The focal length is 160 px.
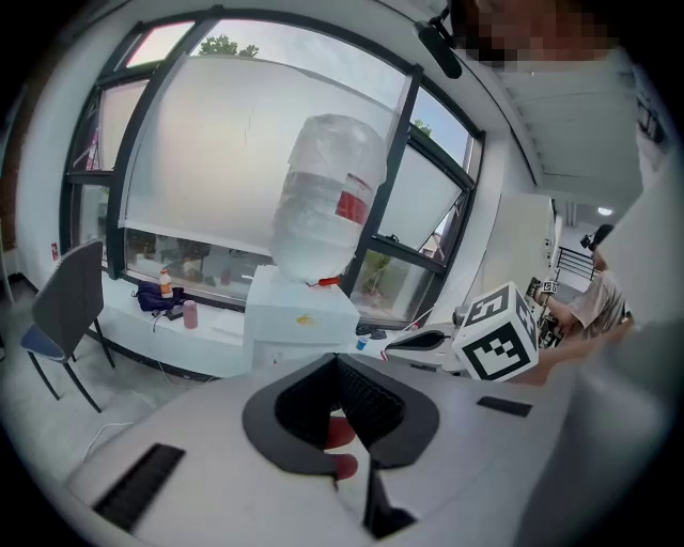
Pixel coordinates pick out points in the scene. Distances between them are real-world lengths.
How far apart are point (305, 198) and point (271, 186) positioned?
0.644m

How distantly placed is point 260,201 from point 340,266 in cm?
69.9

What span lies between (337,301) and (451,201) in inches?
58.53

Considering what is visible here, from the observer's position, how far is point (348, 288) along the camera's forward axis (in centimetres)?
105.9

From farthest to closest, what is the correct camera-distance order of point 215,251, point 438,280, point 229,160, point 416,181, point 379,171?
point 438,280 → point 416,181 → point 215,251 → point 229,160 → point 379,171

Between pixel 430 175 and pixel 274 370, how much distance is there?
58.85 inches

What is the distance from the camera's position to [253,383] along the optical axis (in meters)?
0.064

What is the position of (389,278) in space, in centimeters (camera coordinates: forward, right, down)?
(135.0, 42.0, 4.6)

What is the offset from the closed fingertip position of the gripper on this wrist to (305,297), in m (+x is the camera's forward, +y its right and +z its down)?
(0.281, -0.096, 0.008)

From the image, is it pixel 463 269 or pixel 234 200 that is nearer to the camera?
pixel 234 200

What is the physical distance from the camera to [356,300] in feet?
4.334

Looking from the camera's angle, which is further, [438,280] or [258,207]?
[438,280]

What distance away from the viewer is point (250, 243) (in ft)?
2.851

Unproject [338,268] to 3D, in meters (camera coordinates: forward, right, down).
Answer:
(0.433, -0.007, -0.012)

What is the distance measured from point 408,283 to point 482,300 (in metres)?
1.375

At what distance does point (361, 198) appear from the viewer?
364 mm

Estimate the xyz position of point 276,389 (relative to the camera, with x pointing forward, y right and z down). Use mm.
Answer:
(61, -29, 53)

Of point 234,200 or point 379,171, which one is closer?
point 379,171

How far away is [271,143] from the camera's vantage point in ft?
2.324

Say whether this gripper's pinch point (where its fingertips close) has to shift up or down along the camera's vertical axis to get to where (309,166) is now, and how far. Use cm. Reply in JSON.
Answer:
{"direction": "up", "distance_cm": 29.0}

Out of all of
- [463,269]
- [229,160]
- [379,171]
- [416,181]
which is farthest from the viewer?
[463,269]

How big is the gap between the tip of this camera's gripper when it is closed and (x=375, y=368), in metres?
0.027

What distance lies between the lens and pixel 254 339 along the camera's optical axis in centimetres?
34.3

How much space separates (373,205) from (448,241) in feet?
2.905

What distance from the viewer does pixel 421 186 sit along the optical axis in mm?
1093

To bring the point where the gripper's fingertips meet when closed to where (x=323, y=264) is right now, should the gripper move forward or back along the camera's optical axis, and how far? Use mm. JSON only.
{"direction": "forward", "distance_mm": 287}

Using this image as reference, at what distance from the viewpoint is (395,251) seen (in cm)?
109.8
